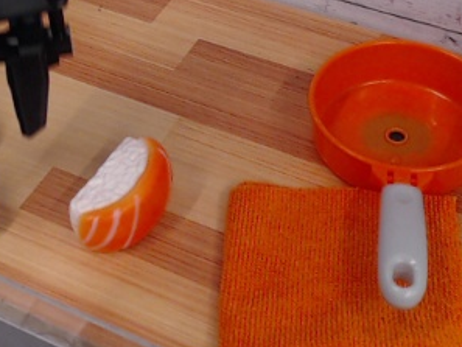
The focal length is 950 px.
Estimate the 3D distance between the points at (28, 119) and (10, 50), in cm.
3.6
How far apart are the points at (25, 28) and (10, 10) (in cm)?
1.2
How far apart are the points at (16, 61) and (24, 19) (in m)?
0.019
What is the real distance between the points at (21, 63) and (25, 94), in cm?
1.8
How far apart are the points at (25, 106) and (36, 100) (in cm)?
0.6
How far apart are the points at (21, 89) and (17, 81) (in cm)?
0.5
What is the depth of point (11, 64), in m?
0.392
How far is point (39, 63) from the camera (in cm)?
39.4
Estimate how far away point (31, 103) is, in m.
0.410
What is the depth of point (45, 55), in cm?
40.4
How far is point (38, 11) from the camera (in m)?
0.384
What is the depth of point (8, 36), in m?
0.401
